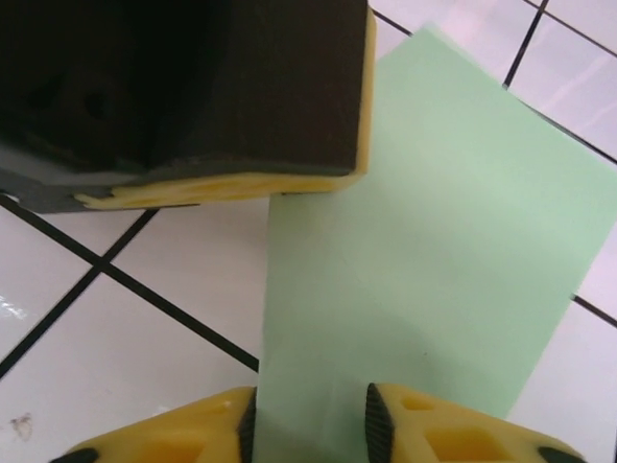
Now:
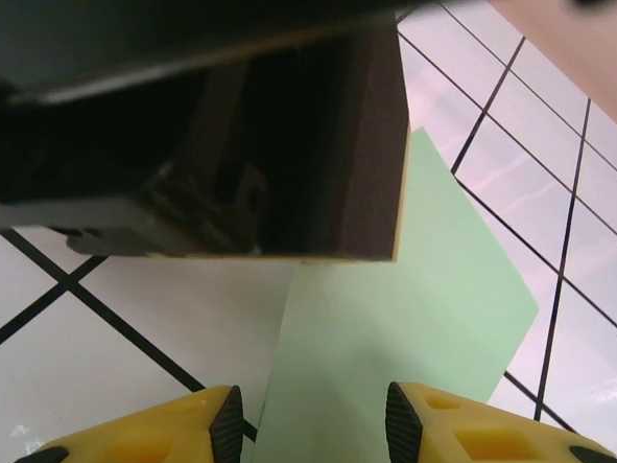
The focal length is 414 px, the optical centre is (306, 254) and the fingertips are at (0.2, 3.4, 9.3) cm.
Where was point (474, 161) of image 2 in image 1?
[534, 76]
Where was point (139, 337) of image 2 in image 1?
[180, 312]
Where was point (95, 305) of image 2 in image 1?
[130, 284]
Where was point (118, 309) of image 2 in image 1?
[153, 285]
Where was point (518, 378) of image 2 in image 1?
[598, 306]
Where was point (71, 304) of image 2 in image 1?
[107, 286]
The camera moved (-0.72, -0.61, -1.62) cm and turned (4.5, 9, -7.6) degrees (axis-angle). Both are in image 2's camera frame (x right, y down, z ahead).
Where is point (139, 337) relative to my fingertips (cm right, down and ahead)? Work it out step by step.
Same point in image 1: (180, 312)
Lens distortion: small
Without the rotation = (180, 312) rotated by (-4.5, -9, 7.6) degrees = (93, 327)
Parallax in x = 93 - 139 = -46 px
Pixels from centre = 93 - 306 = -213 px
Depth = (focal length × move right - pixels from centre × move ahead) / parallax = (414 × (-0.72) - (-213) × (-1.62)) / (-46) = (-298.08 - 345.06) / (-46) = -643.14 / (-46) = 14.0 cm
Right of the camera = (x - centre x) × depth / focal length = (139 - 306) × 14.0 / 414 = -5.6 cm
Down from the camera = (y - centre y) × depth / focal length = (337 - 254) × 14.0 / 414 = 2.8 cm
From the fingertips = (right, down, depth) - fingertips = (-5.6, 2.8, 14.0) - (0.2, 3.4, 9.3) = (-5.8, -0.6, 4.7) cm
Between the fingers? no
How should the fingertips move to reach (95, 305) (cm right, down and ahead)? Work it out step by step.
Same point in image 1: (130, 284)
Lens distortion: small
Without the rotation = (130, 284) rotated by (-4.5, -9, 7.6) degrees = (41, 290)
Parallax in x = 41 - 95 = -54 px
Pixels from centre = 41 - 306 = -265 px
Depth = (focal length × move right - pixels from centre × move ahead) / parallax = (414 × (-0.72) - (-265) × (-1.62)) / (-54) = (-298.08 - 429.3) / (-54) = -727.38 / (-54) = 13.5 cm
Right of the camera = (x - centre x) × depth / focal length = (95 - 306) × 13.5 / 414 = -6.9 cm
Down from the camera = (y - centre y) × depth / focal length = (305 - 254) × 13.5 / 414 = 1.7 cm
From the fingertips = (right, down, depth) - fingertips = (-6.9, 1.7, 13.5) - (0.2, 3.4, 9.3) = (-7.1, -1.7, 4.2) cm
Between the fingers? no
